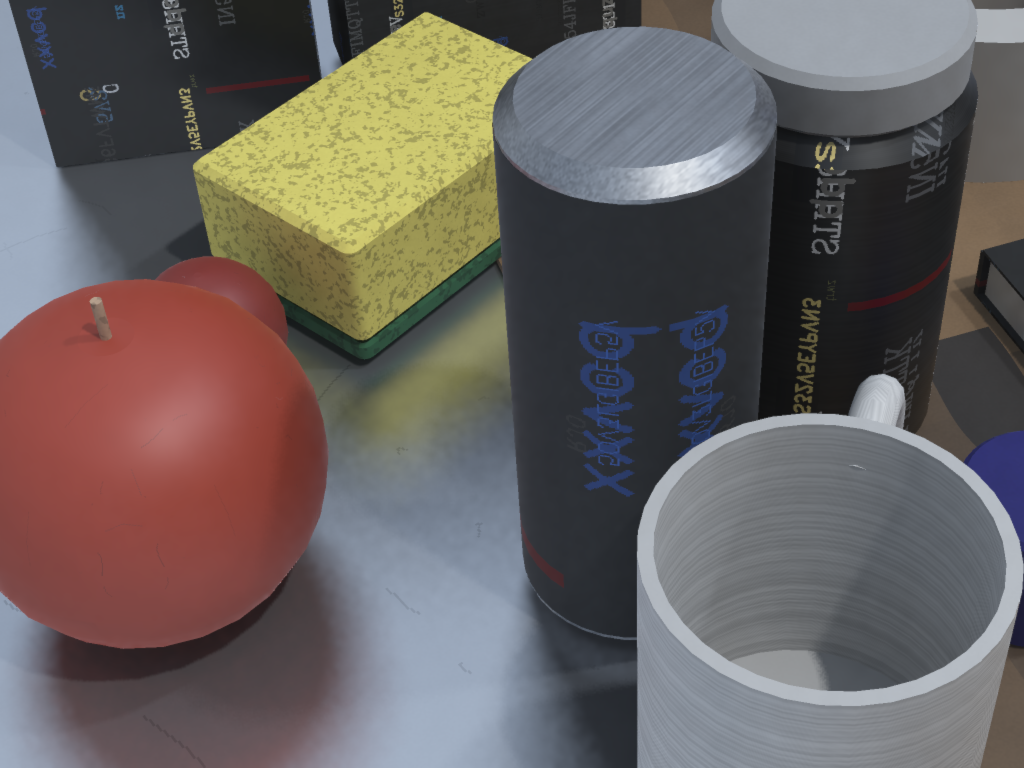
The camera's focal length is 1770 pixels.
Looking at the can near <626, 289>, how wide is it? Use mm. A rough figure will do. 51
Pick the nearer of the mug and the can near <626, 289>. can
